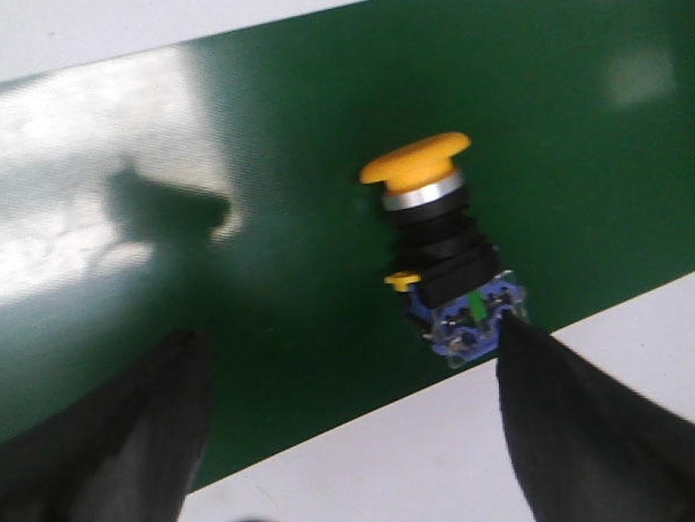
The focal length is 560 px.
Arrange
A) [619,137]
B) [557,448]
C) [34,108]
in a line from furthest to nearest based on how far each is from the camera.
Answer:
1. [619,137]
2. [34,108]
3. [557,448]

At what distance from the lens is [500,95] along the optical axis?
0.211m

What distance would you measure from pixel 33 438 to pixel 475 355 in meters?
0.153

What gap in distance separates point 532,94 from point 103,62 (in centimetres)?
15.4

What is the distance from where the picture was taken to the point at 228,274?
0.202 m

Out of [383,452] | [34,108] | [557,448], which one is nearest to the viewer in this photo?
[557,448]

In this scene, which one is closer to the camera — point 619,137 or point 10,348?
point 10,348

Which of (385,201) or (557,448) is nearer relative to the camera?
(557,448)

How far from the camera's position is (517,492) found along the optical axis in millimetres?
295

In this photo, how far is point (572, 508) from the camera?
93 millimetres

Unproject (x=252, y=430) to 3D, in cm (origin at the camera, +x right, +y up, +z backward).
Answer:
(-3.6, -6.4, -21.8)

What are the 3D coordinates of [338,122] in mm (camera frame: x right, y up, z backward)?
(-3, 49, -199)

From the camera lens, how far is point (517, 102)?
0.213 metres

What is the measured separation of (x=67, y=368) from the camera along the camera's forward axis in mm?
191

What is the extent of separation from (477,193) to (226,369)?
4.52 inches

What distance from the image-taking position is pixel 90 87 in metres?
0.182

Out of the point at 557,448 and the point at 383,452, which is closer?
the point at 557,448

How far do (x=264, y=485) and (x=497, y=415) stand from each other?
0.395 ft

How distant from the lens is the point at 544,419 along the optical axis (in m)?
0.104

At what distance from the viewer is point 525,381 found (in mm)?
112

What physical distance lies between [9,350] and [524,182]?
0.626 feet

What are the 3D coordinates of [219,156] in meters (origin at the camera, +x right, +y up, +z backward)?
(-0.044, 0.036, -0.195)

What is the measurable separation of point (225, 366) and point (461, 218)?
0.329 ft
